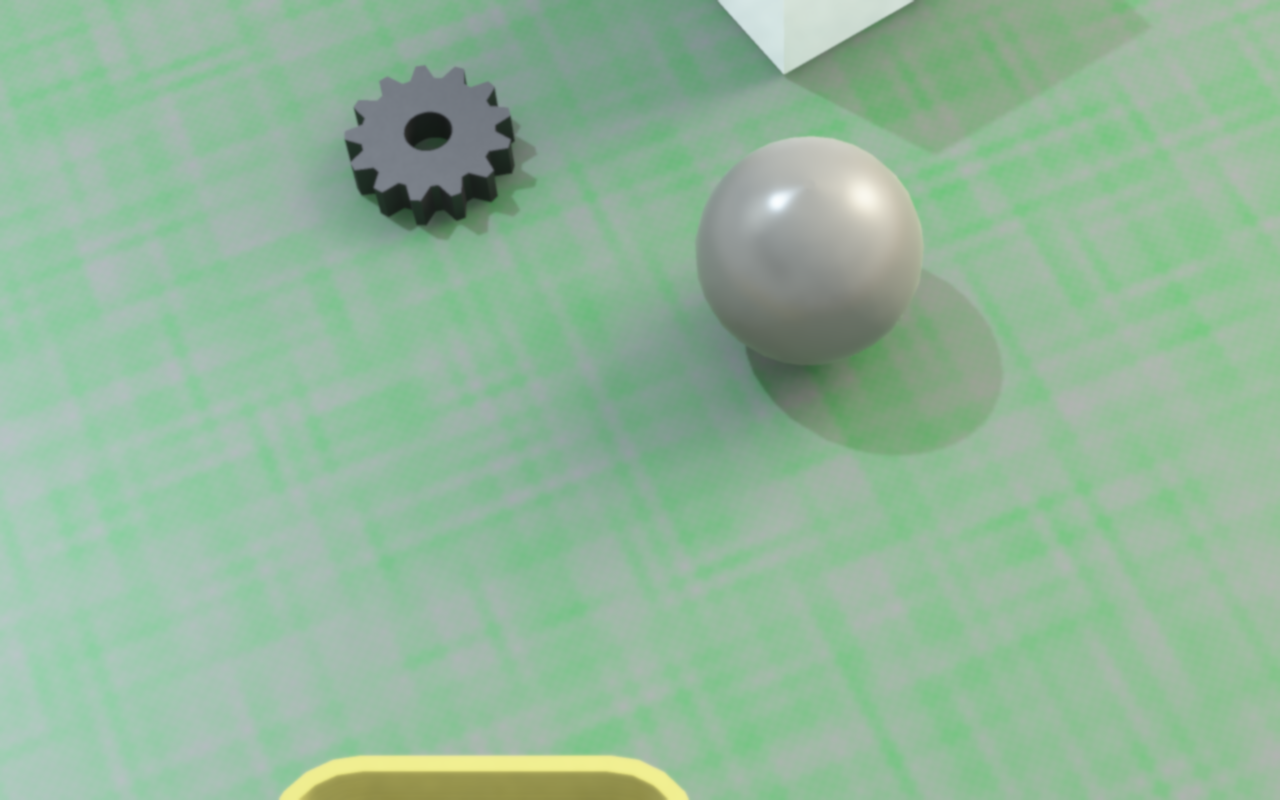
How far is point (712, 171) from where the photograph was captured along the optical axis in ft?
1.64

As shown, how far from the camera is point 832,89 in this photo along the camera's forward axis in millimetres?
510

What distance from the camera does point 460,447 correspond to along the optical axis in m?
0.47

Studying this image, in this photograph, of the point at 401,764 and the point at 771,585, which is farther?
the point at 771,585

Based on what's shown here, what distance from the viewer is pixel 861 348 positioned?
459mm

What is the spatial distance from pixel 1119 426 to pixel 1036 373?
0.02 m

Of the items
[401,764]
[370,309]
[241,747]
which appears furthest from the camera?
[370,309]

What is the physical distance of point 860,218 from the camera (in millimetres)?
445

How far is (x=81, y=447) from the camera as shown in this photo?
0.48m

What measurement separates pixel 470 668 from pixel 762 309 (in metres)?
0.08

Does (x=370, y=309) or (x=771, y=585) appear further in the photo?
(x=370, y=309)

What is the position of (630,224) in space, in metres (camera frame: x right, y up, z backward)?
(-0.002, 0.035, -0.495)

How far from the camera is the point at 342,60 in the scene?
1.709 feet

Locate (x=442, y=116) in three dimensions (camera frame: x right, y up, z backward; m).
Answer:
(-0.040, 0.058, -0.502)

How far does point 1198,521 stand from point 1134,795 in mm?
56

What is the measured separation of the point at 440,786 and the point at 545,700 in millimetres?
35

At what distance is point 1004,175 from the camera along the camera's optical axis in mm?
497
